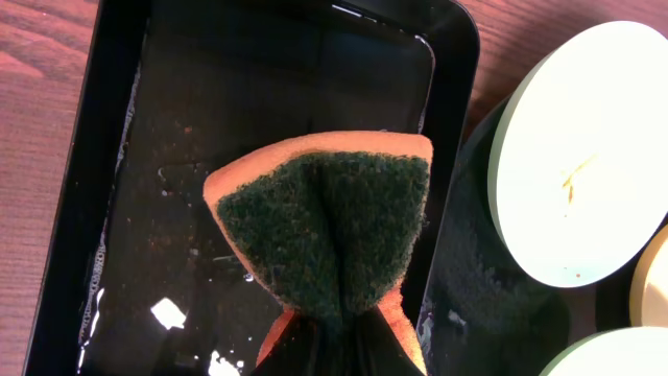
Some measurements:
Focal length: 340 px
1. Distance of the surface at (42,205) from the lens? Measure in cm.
Its depth is about 17.6 centimeters.
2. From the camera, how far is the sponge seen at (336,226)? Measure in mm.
I'd estimate 79 millimeters.
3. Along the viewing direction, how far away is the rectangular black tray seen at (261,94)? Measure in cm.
Depth: 19.9 centimeters.
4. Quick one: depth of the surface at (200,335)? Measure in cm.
The depth is 20.2 centimeters.
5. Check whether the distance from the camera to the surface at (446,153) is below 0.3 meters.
yes
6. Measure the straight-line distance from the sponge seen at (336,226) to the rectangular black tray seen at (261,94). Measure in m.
I get 0.143 meters.
